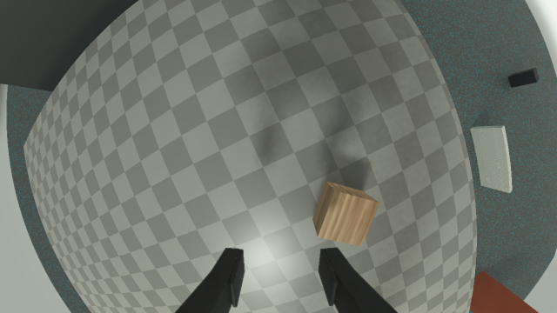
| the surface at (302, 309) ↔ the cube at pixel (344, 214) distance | 0.143 m |
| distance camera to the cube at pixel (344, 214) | 0.141 m |
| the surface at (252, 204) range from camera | 0.182 m |
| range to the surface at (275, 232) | 0.183 m |
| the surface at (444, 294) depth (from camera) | 0.181 m |
